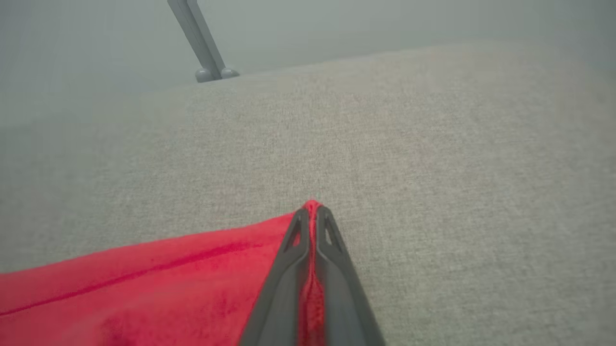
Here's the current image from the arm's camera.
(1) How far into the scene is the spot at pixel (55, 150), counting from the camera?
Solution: 0.22 m
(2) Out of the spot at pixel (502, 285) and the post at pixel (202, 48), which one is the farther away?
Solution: the post at pixel (202, 48)
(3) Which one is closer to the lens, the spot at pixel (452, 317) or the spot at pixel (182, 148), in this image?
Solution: the spot at pixel (452, 317)
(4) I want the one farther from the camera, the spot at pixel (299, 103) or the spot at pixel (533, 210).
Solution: the spot at pixel (299, 103)
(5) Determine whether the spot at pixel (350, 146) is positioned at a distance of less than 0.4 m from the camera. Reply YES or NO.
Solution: YES
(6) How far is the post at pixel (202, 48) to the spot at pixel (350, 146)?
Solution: 0.51 m
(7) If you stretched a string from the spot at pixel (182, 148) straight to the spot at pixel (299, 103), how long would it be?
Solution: 0.10 m
